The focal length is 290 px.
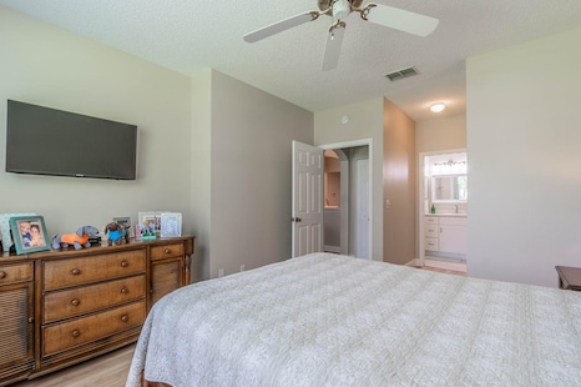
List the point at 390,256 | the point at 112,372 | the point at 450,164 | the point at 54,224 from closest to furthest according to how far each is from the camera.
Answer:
1. the point at 112,372
2. the point at 54,224
3. the point at 390,256
4. the point at 450,164

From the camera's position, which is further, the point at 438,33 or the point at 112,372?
the point at 438,33

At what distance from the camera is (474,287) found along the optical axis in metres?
1.60

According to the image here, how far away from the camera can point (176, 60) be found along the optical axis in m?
3.03

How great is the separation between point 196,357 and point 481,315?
3.87 feet

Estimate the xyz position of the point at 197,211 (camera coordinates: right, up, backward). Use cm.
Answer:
(-108, -22, -332)

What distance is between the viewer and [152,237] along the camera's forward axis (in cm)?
262

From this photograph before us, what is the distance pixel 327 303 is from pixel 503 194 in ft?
7.96

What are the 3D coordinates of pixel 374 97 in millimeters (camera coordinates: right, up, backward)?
(1180, 1342, -4150)

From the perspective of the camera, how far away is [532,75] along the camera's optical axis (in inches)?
106

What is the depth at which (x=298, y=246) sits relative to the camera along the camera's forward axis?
162 inches

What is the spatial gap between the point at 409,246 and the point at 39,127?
515 cm

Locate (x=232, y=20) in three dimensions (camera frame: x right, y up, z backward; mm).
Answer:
(-476, 1394, -2362)

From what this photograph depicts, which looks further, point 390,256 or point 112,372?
point 390,256

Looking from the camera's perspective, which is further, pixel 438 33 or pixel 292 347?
pixel 438 33

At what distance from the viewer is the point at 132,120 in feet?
9.63

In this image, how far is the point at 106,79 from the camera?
2745 millimetres

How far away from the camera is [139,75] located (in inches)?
117

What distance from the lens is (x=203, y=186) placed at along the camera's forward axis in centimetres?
328

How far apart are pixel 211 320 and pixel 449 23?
9.19 feet

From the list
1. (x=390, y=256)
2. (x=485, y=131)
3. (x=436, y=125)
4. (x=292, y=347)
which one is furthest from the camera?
(x=436, y=125)

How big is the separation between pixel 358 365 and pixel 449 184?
251 inches

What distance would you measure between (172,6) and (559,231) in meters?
3.67
